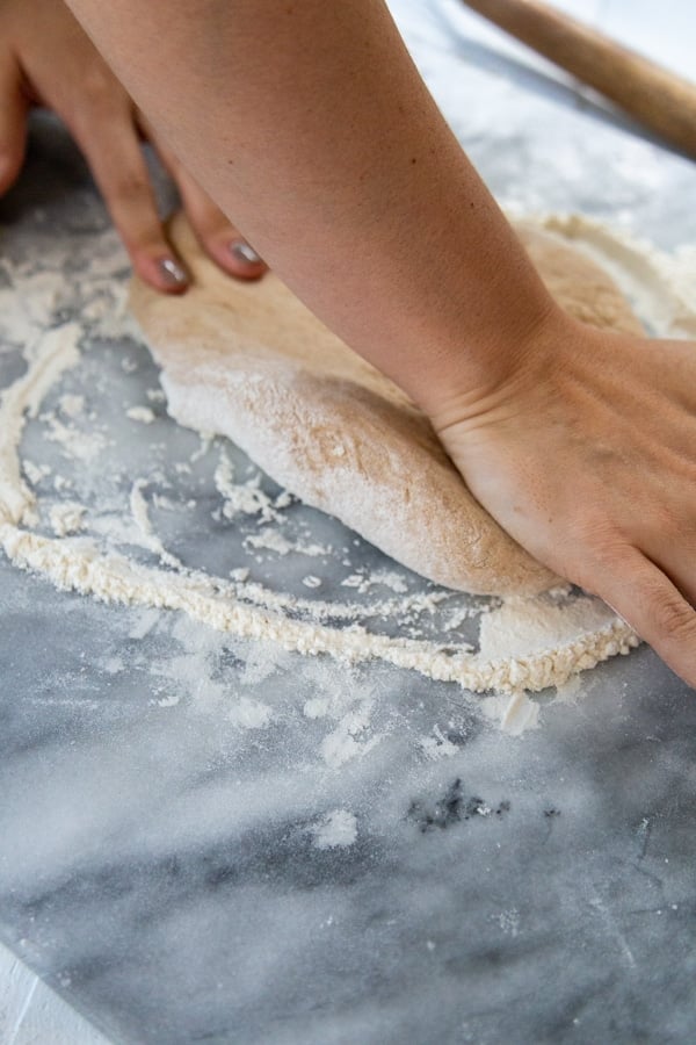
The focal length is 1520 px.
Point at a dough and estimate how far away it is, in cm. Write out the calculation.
Position in the image: (346, 411)
Edges: (133, 310), (555, 578)
Apparent span = sqrt((555 - 133)^2 + (578 - 310)^2) = 500 px
Physical span ≈ 21.0 cm
Depth = focal length * physical span / apparent span = 1520 * 21.0 / 500 = 63.8 cm
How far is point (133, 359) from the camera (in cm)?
69.4
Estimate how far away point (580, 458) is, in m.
0.60
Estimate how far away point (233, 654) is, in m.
0.59
